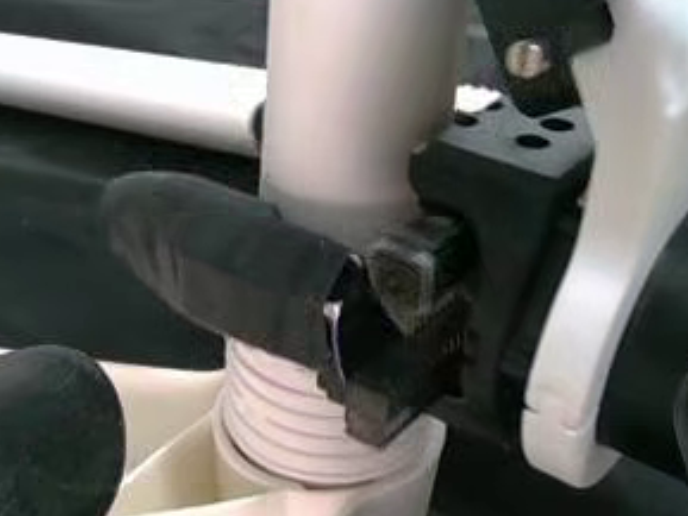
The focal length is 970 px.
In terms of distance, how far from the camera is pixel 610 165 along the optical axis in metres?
0.16

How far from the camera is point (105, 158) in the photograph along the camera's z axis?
372 millimetres

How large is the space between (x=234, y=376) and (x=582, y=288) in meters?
0.08

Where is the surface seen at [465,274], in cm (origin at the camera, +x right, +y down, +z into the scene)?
(2.2, 0.3, 17.9)

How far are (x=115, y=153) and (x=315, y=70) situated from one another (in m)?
0.21

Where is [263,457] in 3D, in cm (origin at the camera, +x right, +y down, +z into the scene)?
(-1.8, 4.4, 20.8)

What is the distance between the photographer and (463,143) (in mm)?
175

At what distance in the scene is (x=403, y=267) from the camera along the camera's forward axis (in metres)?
0.17

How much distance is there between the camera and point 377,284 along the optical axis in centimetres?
17.5

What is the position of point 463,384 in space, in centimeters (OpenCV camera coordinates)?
(2.3, 2.5, 19.1)

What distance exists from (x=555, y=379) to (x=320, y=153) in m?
0.06

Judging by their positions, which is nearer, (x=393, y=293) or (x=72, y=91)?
(x=393, y=293)

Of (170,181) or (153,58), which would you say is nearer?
(170,181)

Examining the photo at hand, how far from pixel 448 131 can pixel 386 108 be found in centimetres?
1.2

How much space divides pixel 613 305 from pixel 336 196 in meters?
0.06

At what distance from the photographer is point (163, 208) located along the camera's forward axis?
0.19m

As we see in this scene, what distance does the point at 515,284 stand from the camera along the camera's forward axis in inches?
6.82

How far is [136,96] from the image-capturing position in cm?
37.1

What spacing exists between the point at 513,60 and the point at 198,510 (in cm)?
11.2

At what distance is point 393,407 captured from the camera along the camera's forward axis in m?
0.18

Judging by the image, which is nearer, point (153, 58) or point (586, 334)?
point (586, 334)
